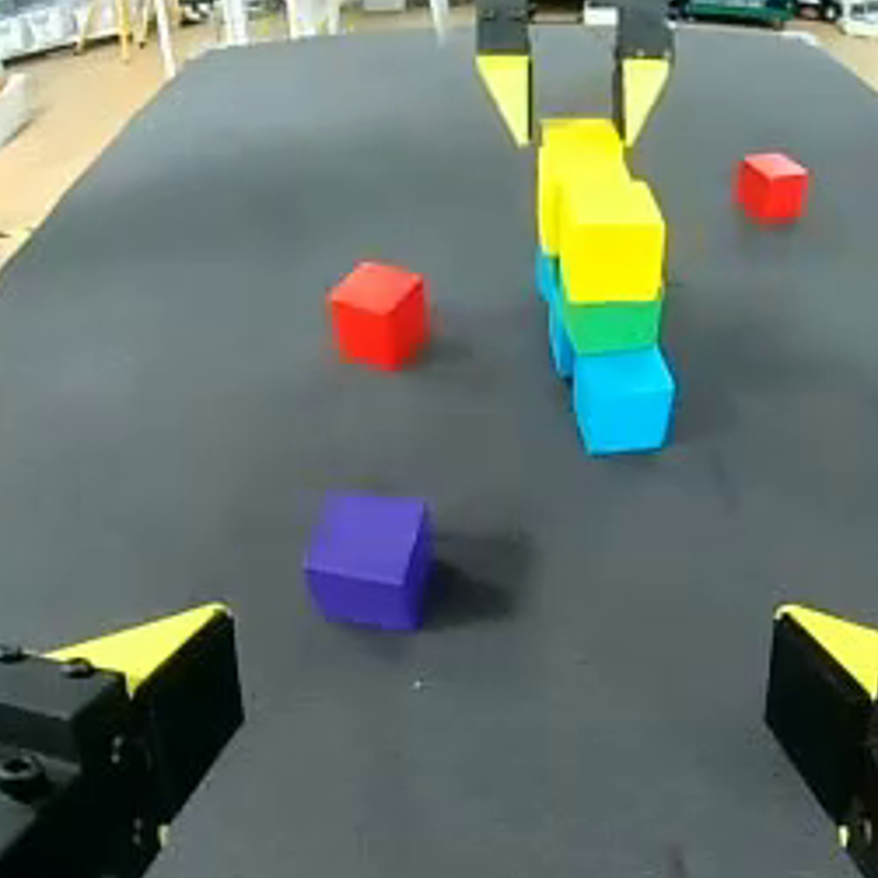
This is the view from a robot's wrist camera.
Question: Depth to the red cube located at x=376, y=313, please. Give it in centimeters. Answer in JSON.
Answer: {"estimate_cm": 29}

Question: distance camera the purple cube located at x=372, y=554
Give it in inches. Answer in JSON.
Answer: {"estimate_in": 8}

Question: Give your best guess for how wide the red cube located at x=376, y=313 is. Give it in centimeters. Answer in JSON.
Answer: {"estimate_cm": 4}

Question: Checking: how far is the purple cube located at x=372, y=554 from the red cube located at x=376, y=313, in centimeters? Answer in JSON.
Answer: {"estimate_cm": 12}

